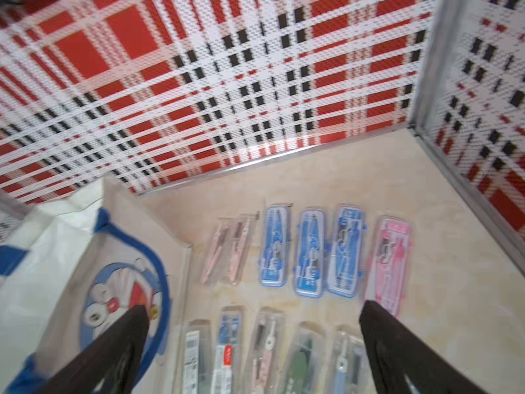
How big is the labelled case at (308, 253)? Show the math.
True size ≈ 16.6 cm
Edge pixels: (307, 296), (311, 208)
Apparent size = √((311 − 307)² + (296 − 208)²) = 88 px
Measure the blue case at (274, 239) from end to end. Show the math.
True size ≈ 16.5 cm
Edge pixels: (271, 286), (277, 205)
Apparent size = √((277 − 271)² + (286 − 205)²) = 81 px
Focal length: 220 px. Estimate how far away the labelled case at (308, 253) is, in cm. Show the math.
Depth = focal length × true size / apparent size = 220 × 16.6 / 88 = 41.5 cm
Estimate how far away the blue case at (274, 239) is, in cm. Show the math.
Depth = focal length × true size / apparent size = 220 × 16.5 / 81 = 44.8 cm
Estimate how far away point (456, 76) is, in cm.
42.2
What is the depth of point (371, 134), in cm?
57.8
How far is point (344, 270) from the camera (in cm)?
37.1
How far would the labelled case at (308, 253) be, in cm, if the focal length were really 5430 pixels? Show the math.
Depth = focal length × true size / apparent size = 5430 × 16.6 / 88 = 1024.3 cm
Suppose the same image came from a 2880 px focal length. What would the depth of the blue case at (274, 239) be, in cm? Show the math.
Depth = focal length × true size / apparent size = 2880 × 16.5 / 81 = 586.7 cm
